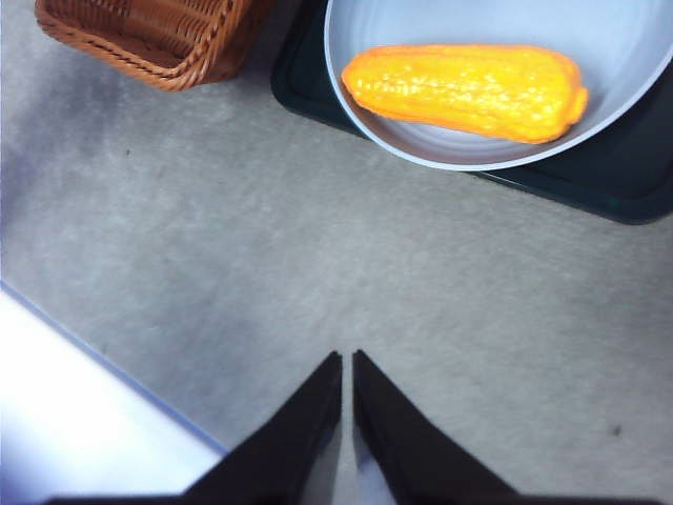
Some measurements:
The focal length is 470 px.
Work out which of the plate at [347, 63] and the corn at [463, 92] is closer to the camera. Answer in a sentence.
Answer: Of the two, the plate at [347, 63] and the corn at [463, 92], the one nearest the camera is the corn.
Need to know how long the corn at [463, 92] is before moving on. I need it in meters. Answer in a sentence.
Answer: In the real world, the longest dimension of the corn at [463, 92] is about 0.137 m.
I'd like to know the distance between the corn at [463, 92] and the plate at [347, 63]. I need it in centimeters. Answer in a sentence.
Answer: The direct distance between the corn at [463, 92] and the plate at [347, 63] works out to 8.7 cm.
